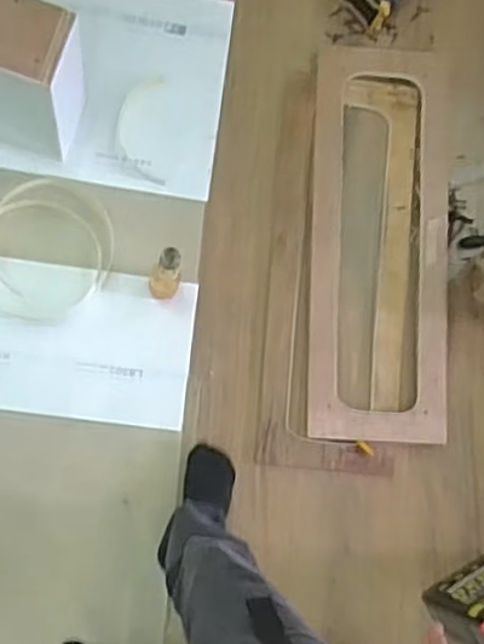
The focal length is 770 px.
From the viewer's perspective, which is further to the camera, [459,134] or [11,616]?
[459,134]

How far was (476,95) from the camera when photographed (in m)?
1.533

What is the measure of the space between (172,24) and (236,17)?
122 millimetres

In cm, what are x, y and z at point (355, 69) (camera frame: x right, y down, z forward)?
(20.6, -45.9, 148.1)

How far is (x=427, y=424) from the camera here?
1.367 metres

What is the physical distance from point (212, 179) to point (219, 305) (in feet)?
0.753

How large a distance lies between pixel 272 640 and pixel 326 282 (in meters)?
0.883

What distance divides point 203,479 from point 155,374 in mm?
203

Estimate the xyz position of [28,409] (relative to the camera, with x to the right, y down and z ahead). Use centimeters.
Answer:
(-36.8, 15.2, 130.3)

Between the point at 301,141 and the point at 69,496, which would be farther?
the point at 301,141

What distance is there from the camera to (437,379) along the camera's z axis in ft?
4.511

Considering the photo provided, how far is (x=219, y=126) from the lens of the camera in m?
1.429

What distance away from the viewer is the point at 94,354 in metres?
1.326

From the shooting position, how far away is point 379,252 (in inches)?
56.40

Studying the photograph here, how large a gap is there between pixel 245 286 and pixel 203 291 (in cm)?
7.6

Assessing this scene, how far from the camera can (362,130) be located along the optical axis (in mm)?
1472

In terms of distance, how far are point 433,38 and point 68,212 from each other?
0.777m

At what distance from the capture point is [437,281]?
142.2 centimetres

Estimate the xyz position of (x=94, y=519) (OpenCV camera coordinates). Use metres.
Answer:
(-0.254, 0.342, 1.294)

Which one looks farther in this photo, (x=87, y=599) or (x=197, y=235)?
(x=197, y=235)

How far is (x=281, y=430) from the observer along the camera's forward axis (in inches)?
53.05
